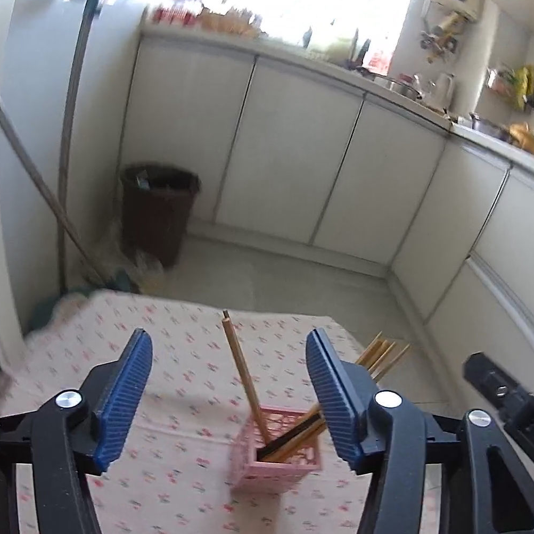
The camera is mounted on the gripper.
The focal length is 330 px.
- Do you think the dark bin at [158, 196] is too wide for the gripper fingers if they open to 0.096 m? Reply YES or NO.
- YES
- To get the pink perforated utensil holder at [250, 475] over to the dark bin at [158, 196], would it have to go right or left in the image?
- left
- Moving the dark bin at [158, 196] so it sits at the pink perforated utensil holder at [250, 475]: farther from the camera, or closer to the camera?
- closer
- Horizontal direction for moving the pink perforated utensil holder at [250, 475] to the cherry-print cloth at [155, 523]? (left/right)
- left
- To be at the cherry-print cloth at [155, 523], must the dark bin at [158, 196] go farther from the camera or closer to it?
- closer
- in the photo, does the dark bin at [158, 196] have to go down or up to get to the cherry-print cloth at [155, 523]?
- down
